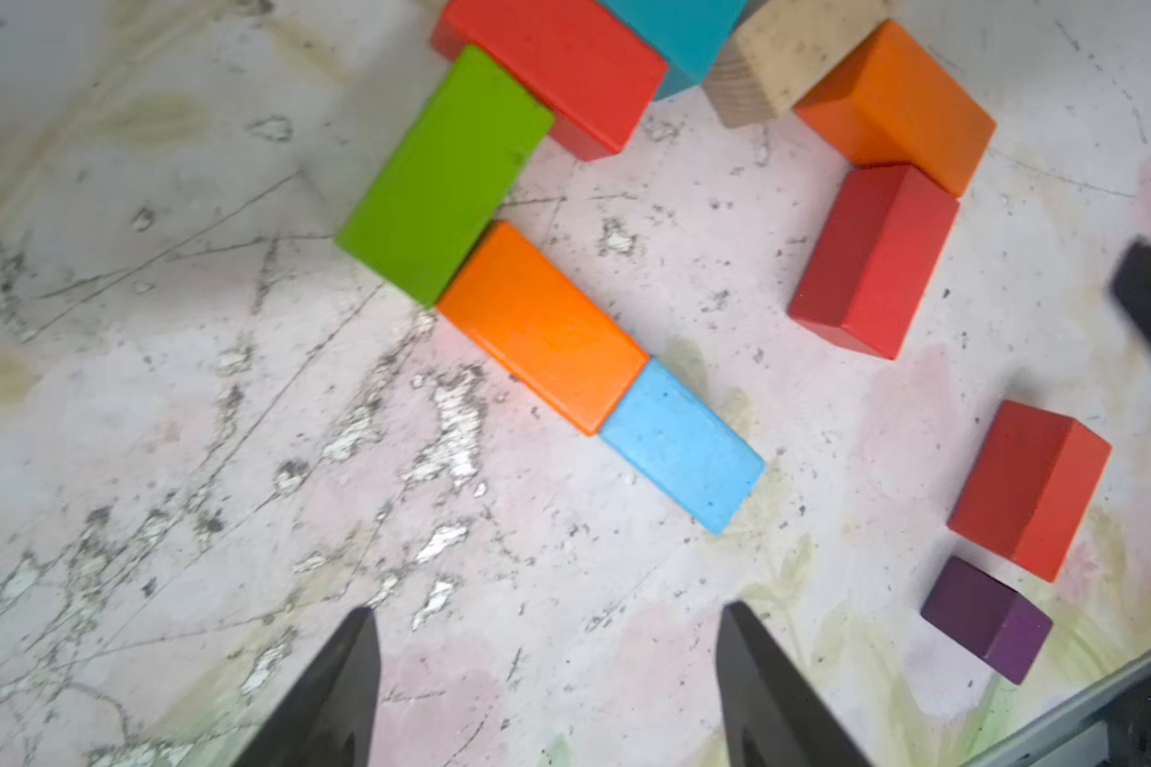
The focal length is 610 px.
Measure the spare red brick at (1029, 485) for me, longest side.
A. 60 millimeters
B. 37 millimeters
A
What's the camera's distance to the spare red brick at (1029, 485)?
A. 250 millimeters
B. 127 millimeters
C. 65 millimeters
A
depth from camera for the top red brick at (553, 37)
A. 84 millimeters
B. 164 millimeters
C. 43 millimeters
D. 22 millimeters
B
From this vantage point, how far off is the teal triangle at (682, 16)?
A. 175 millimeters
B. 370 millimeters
A
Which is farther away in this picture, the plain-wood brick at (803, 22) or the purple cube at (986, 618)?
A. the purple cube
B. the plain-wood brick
A
